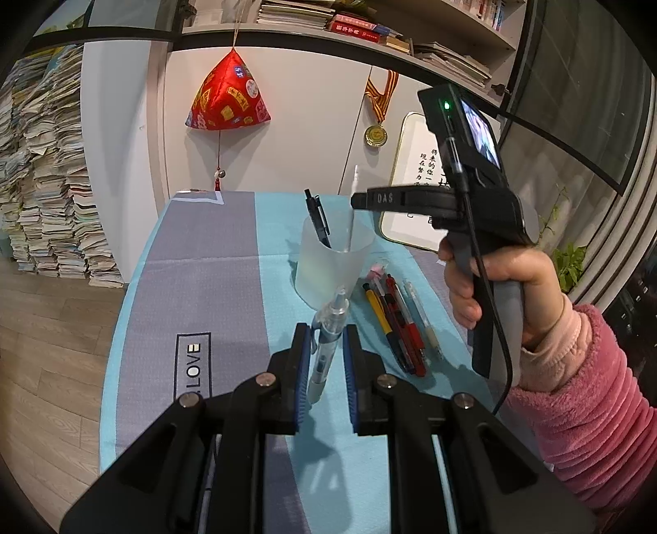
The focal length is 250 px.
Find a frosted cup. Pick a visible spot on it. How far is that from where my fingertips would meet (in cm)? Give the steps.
Where the fingertips would meet: at (329, 333), depth: about 13.1 cm
Frosted cup: at (325, 269), depth: about 25.4 cm
Ahead = object depth - fingertip depth = 25.4 - 13.1 = 12.3 cm
Right of the fingertips: about -0.5 cm
Down from the fingertips: about -3.3 cm
Total distance = sqrt(ahead^2 + right^2 + down^2) = sqrt(12.3^2 + (-0.5)^2 + (-3.3)^2) = 12.7 cm
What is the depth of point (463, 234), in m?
0.156
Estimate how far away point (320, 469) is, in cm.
16.4
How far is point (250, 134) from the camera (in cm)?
55.5
